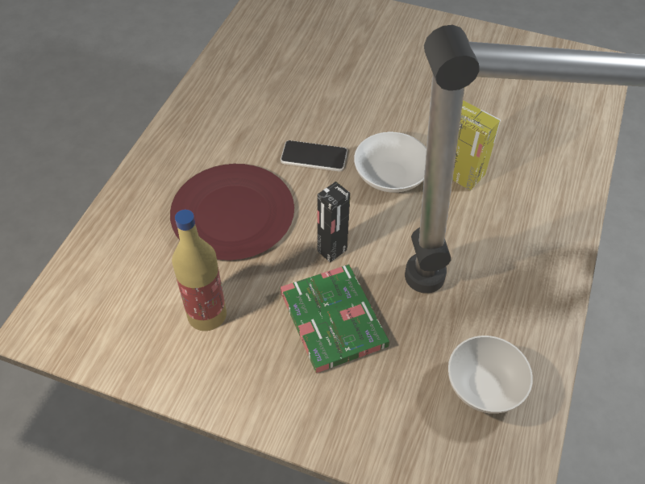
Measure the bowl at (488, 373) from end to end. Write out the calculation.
Real span ≈ 14.5 cm
Edges: (459, 344), (519, 404)
Span in the image = √((519 - 459)² + (404 - 344)²) = 85 px
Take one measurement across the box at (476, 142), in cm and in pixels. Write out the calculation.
Real span ≈ 18.0 cm
Edges: (471, 190), (481, 110)
Span in the image = √((481 - 471)² + (190 - 110)²) = 81 px
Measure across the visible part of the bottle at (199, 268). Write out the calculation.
Real span ≈ 7.2 cm
Edges: (176, 275), (217, 264)
Span in the image = √((217 - 176)² + (275 - 264)²) = 42 px
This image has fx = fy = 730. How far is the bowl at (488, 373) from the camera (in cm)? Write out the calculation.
Distance from the camera = focal length · real span / span in the image = 730 · 14.5 / 85 = 124.5 cm
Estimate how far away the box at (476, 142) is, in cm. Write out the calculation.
Distance from the camera = focal length · real span / span in the image = 730 · 18.0 / 81 = 162.2 cm
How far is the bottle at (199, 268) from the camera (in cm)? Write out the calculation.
Distance from the camera = focal length · real span / span in the image = 730 · 7.2 / 42 = 125.1 cm
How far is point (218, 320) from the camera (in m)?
1.377
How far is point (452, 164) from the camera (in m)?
1.169
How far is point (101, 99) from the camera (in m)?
2.757
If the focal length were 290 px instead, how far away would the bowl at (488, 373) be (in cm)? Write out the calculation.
Distance from the camera = focal length · real span / span in the image = 290 · 14.5 / 85 = 49.5 cm
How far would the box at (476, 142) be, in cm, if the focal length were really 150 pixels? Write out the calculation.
Distance from the camera = focal length · real span / span in the image = 150 · 18.0 / 81 = 33.3 cm
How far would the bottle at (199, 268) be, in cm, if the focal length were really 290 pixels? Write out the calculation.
Distance from the camera = focal length · real span / span in the image = 290 · 7.2 / 42 = 49.7 cm
